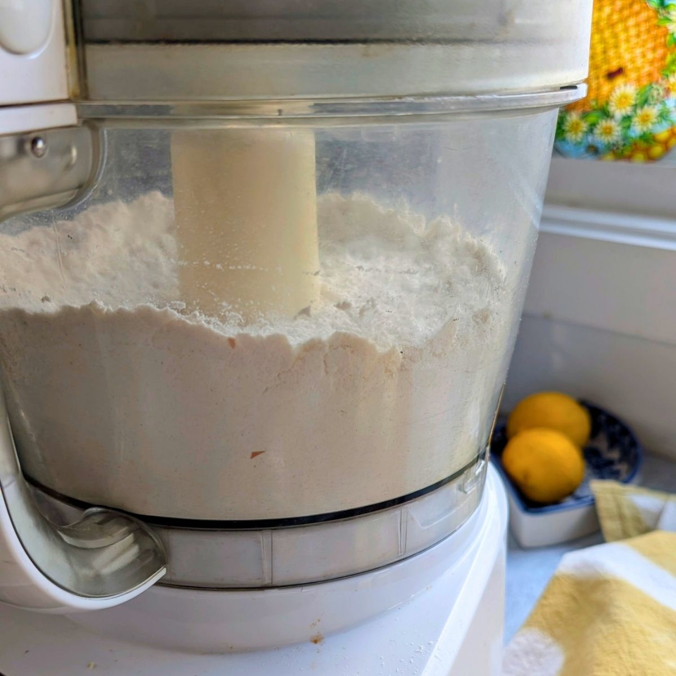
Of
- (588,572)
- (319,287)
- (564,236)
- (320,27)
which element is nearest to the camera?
(320,27)

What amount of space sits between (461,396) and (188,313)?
0.43ft

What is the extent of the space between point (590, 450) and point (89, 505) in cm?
54

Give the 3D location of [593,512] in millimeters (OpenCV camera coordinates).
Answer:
(226, 154, 596)

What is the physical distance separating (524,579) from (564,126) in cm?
47

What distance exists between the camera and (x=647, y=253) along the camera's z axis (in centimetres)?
64

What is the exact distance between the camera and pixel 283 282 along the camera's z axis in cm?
25

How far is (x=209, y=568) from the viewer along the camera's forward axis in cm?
29

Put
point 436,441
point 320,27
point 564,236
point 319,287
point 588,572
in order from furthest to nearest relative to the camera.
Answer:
1. point 564,236
2. point 588,572
3. point 436,441
4. point 319,287
5. point 320,27

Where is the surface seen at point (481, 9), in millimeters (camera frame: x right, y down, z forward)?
(49, -111, 228)

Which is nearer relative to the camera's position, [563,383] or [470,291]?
[470,291]

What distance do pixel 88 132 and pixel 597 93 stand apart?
2.09 ft

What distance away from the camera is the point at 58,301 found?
26 cm

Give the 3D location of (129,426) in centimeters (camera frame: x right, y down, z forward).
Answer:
(-8, 4, 27)

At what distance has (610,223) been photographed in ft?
2.23

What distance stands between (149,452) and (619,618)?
36cm

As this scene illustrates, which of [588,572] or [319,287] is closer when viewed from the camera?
[319,287]

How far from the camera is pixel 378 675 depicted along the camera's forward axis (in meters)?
0.30

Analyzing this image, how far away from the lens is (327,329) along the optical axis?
0.26 m

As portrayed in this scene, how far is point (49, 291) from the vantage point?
0.86ft

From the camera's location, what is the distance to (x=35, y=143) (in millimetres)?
204

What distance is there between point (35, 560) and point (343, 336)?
0.44ft

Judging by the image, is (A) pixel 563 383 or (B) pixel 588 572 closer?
(B) pixel 588 572
